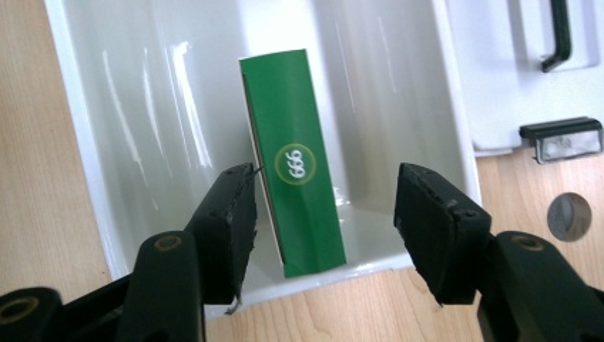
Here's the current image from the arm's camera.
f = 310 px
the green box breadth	2.5 cm.
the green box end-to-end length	8.9 cm.
